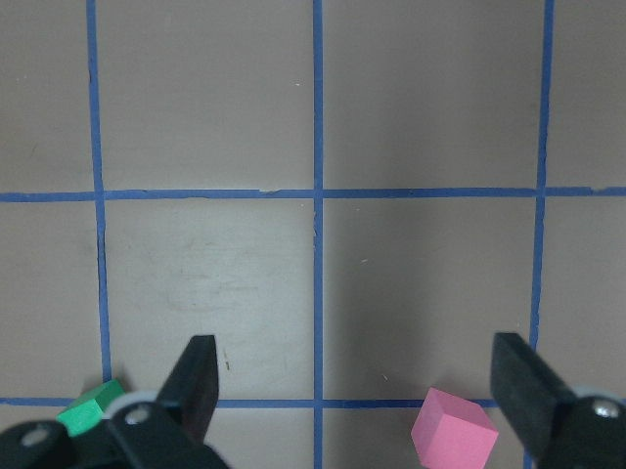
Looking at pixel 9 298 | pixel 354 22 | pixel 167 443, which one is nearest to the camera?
pixel 167 443

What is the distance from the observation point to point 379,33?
471mm

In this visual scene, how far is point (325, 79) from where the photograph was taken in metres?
0.48

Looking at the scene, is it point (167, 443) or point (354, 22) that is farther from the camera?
point (354, 22)

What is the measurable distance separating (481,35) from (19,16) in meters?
0.48

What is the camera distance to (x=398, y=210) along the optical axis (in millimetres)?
488

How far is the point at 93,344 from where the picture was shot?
19.94 inches

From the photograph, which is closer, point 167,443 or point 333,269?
point 167,443

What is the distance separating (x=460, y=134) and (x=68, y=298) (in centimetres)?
45.9

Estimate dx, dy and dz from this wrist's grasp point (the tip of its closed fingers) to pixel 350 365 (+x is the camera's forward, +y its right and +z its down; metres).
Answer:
(0.346, 0.021, 0.108)

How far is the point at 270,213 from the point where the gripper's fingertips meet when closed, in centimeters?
34.2

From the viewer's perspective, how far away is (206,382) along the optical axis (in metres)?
0.13

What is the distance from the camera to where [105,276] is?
1.636 ft

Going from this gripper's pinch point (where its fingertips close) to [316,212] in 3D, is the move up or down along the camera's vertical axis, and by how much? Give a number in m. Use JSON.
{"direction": "up", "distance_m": 0.060}

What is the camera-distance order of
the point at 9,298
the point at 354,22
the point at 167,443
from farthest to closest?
1. the point at 9,298
2. the point at 354,22
3. the point at 167,443

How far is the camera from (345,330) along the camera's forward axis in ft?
1.64

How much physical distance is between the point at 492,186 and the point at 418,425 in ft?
0.89

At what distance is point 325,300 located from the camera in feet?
1.63

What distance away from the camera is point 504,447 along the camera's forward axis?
20.15 inches

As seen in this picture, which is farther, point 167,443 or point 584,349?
point 584,349

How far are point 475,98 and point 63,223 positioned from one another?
1.507ft

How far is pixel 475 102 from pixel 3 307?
55.8 centimetres

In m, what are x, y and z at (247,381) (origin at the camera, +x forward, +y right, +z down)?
(0.508, -0.081, 0.165)

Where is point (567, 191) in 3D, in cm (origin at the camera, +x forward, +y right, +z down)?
(48.4, 26.2, -4.4)

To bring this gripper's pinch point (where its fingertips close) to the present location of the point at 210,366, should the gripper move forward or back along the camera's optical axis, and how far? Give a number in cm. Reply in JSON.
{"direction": "back", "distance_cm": 2.3}

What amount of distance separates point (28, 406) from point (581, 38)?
0.72 metres

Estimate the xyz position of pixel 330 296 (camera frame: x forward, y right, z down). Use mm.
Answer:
(498, 10, 69)
